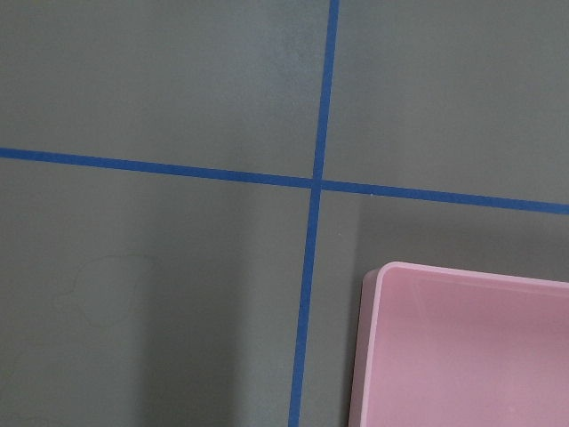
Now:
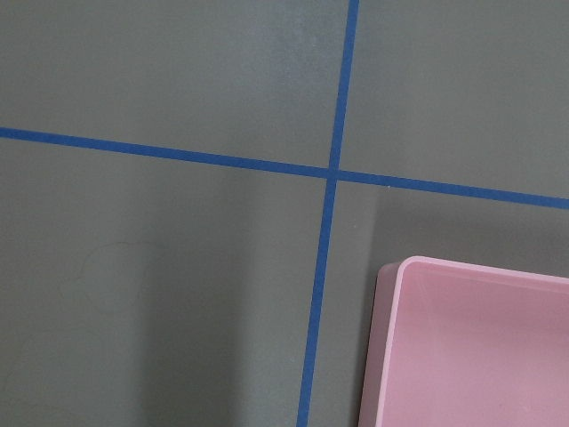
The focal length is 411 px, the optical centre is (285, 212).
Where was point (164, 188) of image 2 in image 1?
[154, 201]
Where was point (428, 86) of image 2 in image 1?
[406, 97]
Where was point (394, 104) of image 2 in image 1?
[374, 115]
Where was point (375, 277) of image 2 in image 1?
[361, 283]
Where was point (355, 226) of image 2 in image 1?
[339, 234]
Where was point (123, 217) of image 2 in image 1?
[114, 231]
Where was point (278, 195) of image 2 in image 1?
[265, 205]
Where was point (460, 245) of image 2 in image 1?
[442, 250]
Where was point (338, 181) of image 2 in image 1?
[322, 191]
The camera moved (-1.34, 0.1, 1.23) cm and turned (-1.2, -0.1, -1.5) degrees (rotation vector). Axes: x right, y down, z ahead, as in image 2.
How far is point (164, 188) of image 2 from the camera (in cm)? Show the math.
Same point in image 1: (154, 201)
Lens distortion: small
Without the rotation = (154, 201) rotated by (1.2, 0.1, 1.5) degrees = (155, 189)
Disparity in x = 155 - 164 = -9 px, too small to triangulate
Estimated depth ≈ 40.7 cm
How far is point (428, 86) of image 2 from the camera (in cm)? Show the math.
Same point in image 1: (406, 97)
Lens distortion: small
Without the rotation = (406, 97) rotated by (1.2, 0.1, 1.5) degrees = (411, 91)
Disparity in x = 411 - 428 = -17 px
Pixels from centre = 411 - 285 = 126 px
Depth = (focal length * move right - pixels from centre * move ahead) / disparity = (411 * (-1.34) - 126 * 1.23) / (-17) = (-550.74 - 154.98) / (-17) = -705.72 / (-17) = 41.5 cm
